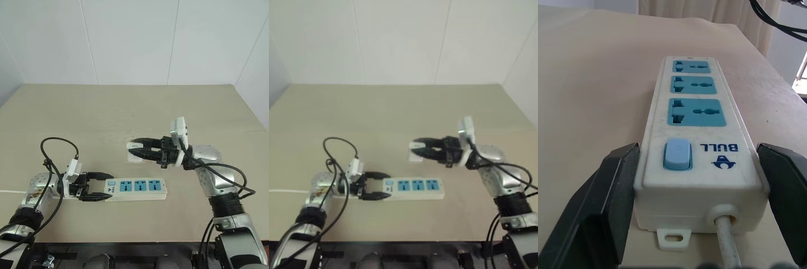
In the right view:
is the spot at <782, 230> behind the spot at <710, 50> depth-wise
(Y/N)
N
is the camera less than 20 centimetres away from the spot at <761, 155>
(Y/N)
Y
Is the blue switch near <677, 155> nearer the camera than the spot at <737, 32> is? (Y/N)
Y
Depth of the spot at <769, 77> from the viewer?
The depth at the spot at <769, 77> is 27.6 centimetres.
